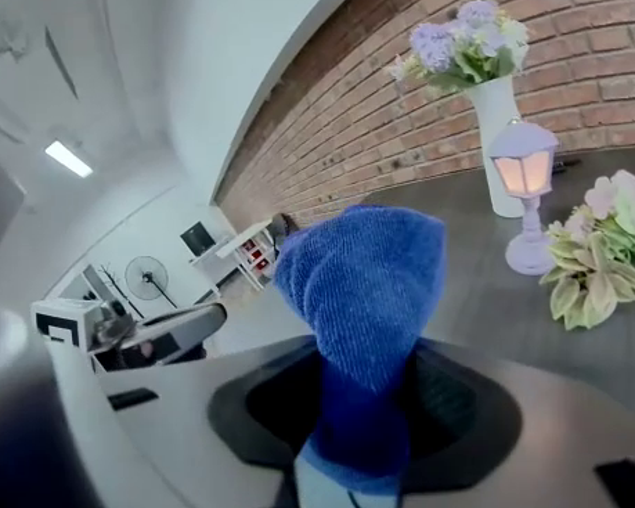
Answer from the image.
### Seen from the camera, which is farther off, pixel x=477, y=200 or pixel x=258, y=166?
pixel x=258, y=166

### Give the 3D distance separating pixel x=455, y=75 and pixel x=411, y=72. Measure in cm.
~6.0 cm

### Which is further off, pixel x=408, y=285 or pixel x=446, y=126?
pixel x=446, y=126

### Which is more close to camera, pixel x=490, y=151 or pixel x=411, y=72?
pixel x=490, y=151

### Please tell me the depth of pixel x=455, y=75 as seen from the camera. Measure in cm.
~17.7 cm

